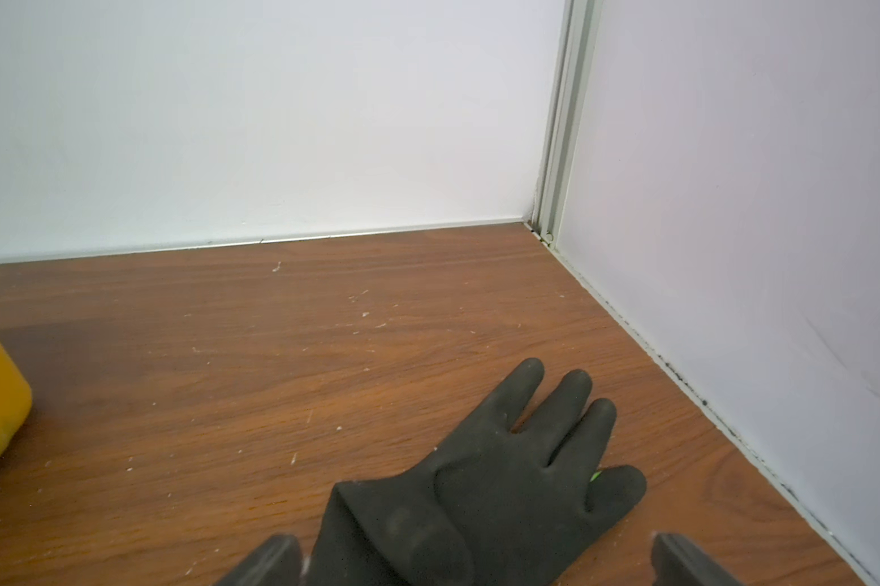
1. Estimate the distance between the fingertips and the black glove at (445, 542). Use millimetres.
85
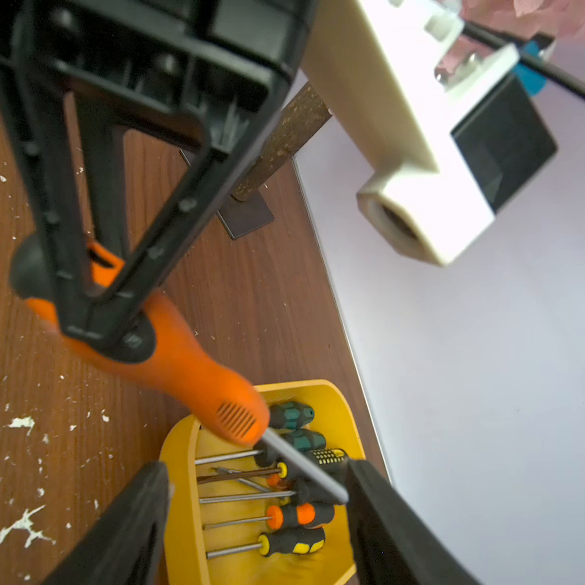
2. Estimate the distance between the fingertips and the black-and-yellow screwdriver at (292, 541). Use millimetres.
295
